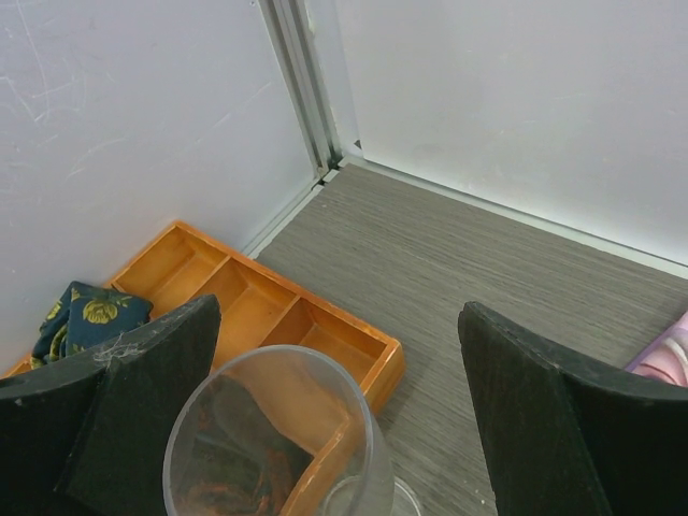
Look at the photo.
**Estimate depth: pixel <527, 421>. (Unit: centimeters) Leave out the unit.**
9.7

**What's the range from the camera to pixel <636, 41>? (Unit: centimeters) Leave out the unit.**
26.0

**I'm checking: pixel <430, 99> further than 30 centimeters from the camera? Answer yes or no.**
yes

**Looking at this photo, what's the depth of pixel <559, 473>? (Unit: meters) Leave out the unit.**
0.082

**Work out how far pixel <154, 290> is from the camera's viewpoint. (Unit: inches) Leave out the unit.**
16.4

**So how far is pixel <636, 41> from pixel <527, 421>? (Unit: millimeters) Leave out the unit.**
276

